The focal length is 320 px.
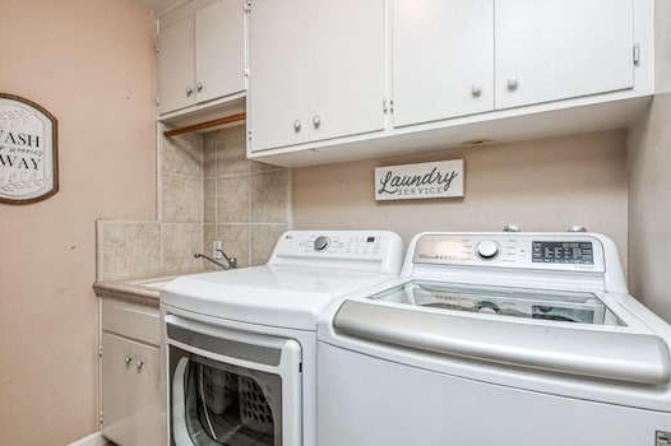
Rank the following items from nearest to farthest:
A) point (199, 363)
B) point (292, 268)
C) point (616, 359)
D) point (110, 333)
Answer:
1. point (616, 359)
2. point (199, 363)
3. point (292, 268)
4. point (110, 333)

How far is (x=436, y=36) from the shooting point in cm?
111

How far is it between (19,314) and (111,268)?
0.39m

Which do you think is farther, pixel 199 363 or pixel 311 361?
pixel 199 363

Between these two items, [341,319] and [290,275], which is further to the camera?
[290,275]

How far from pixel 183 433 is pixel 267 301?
70 centimetres

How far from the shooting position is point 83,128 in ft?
5.92

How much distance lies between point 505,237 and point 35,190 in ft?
6.81

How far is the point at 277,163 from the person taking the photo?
1.80m

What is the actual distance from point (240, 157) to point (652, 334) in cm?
209

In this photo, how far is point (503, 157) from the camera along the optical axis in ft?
4.35

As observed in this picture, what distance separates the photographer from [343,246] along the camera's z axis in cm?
141

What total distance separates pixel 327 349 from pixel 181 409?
75cm

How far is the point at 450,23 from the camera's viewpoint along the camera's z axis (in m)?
1.08

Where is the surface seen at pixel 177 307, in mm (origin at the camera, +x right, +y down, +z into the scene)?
(-501, 275, 1086)

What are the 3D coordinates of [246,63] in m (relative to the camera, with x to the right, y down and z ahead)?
(-0.42, -0.77, 1.63)

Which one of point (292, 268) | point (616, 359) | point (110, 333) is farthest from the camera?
point (110, 333)

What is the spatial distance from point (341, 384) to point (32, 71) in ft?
6.57

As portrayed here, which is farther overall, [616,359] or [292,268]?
[292,268]

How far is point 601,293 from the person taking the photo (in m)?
0.88

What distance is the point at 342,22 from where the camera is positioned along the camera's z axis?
1.32 metres

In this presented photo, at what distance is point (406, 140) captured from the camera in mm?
1309

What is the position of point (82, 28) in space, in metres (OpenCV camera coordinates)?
(-1.30, -1.01, 1.81)
